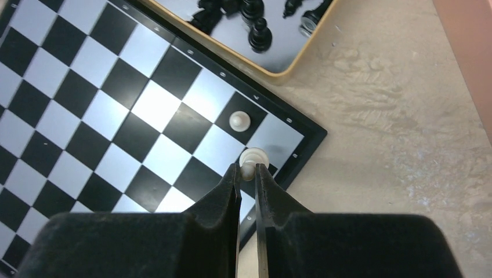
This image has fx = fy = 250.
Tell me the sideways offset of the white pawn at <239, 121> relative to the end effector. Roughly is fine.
Left 6 millimetres
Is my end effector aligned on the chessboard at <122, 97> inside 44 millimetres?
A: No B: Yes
A: No
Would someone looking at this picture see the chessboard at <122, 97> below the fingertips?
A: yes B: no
B: no
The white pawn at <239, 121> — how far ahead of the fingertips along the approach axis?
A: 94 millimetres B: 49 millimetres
B: 49 millimetres
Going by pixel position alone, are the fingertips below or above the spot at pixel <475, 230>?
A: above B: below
A: above
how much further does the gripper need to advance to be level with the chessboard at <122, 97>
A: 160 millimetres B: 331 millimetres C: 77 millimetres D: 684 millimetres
C: 77 millimetres
